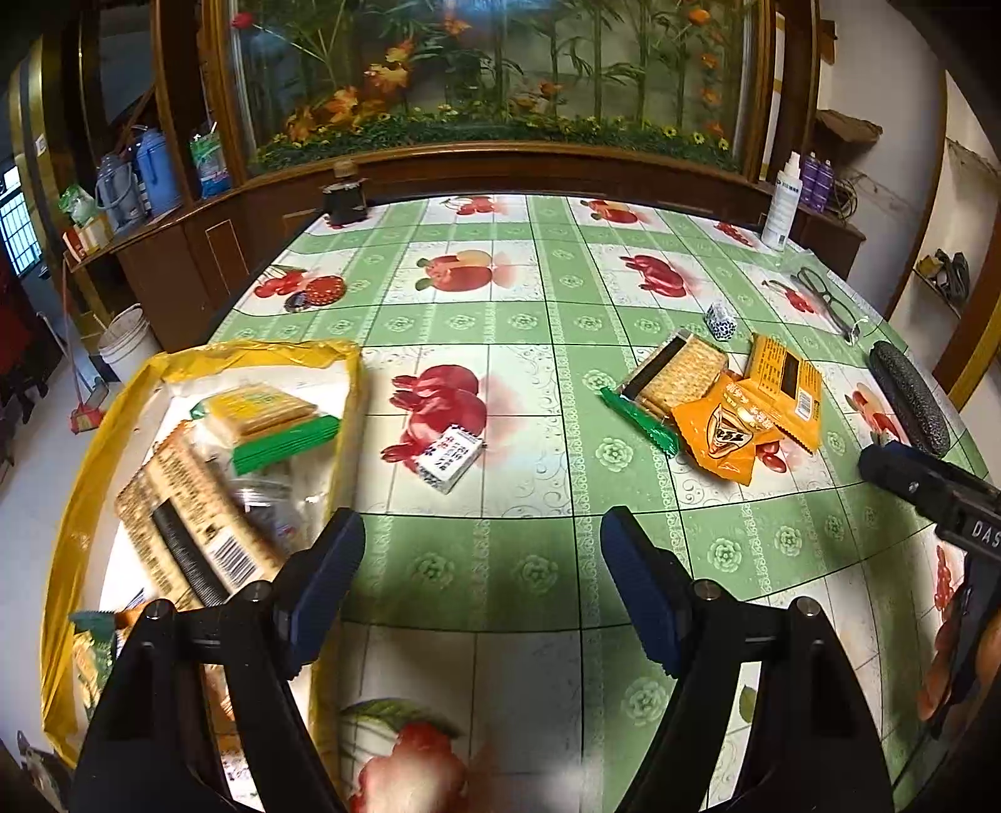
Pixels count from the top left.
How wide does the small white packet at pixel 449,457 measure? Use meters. Around 0.023 meters, I'd say.
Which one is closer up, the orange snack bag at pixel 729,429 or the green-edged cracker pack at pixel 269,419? The green-edged cracker pack is the nearer one.
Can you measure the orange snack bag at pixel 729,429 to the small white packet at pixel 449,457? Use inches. Estimated: 6.5 inches.
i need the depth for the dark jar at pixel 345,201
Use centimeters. It's 45.3 centimeters away.
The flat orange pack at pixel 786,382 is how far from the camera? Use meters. Approximately 0.220 meters.
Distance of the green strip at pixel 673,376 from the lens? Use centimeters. I'd say 22.4 centimeters.
